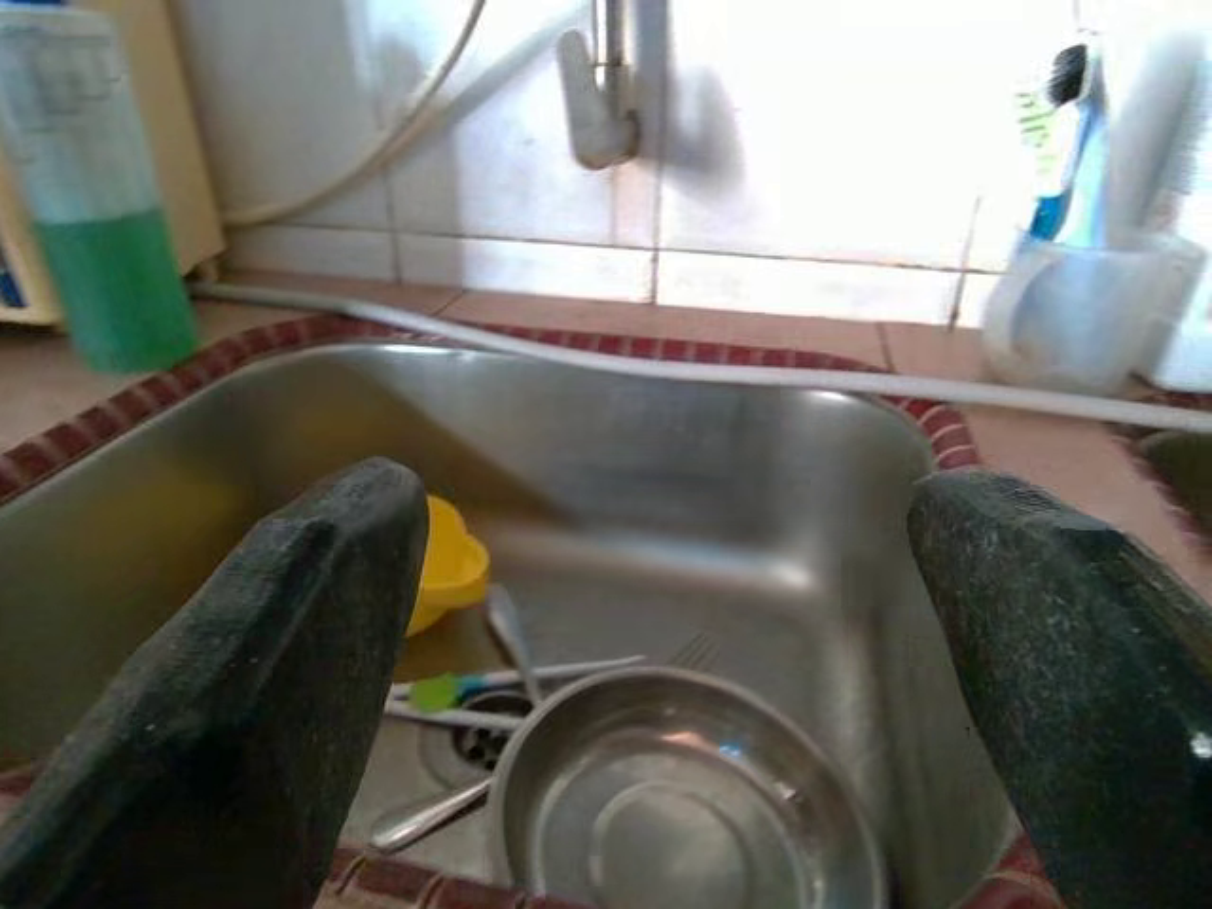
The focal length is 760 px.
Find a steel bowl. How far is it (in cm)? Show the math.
Pixel: (654, 786)
Edges: (493, 787), (847, 787)
Size in the image = 847 - 493 = 354 px
Physical size: about 15.8 cm
Distance = focal length * physical size / size in the image = 760 * 15.8 / 354 = 33.9 cm
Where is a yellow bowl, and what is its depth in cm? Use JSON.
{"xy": [457, 557], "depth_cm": 44.9}
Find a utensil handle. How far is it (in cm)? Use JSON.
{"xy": [406, 824], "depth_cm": 35.5}
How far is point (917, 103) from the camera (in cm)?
42.9
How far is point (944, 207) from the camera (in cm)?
45.1
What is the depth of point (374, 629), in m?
0.080
